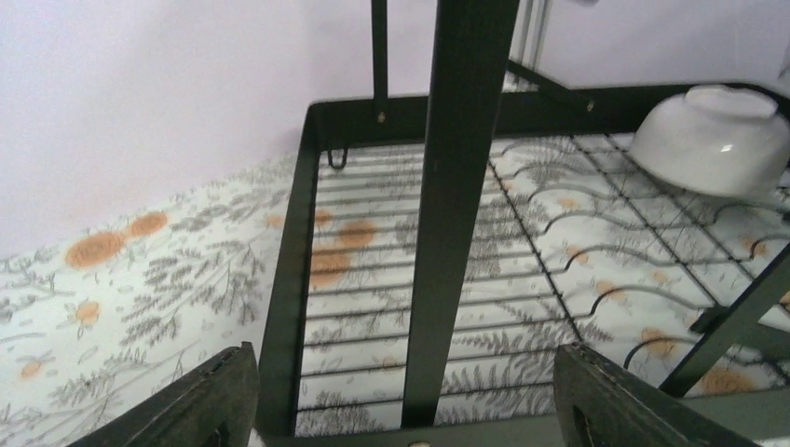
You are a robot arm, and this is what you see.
Q1. I'm aiming for the dish rack seen at (363,134): left or right from here? Return JSON.
A1. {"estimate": "left"}

Q2. For a student exercise: find the displacement, in the gripper frame, from the fingertips to the white bowl seen at (712,139). (Unit: cm) Return JSON. Use signs: + is left and down and forward.
A2. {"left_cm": -22.9, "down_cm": -0.3, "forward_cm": 22.5}

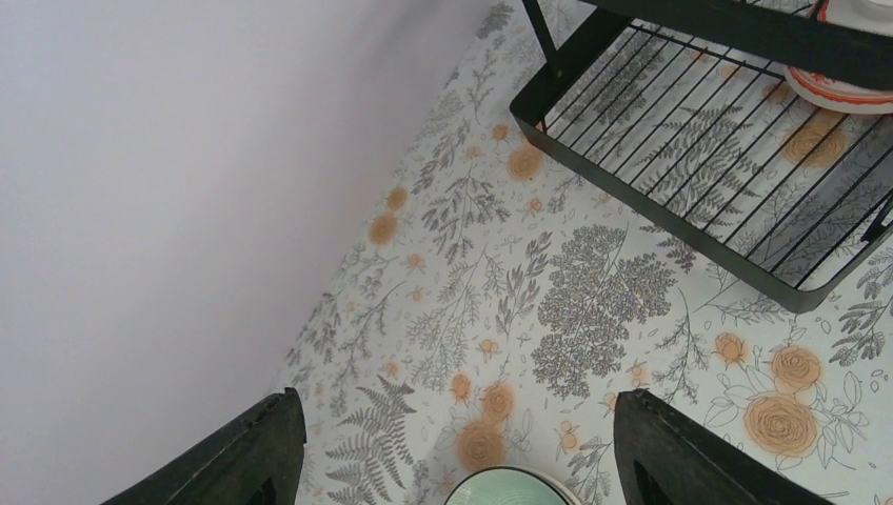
Q3. I'm aiming for the pale mint-green bowl seen at (500,484): left or right from here? Return JSON.
A3. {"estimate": "right"}

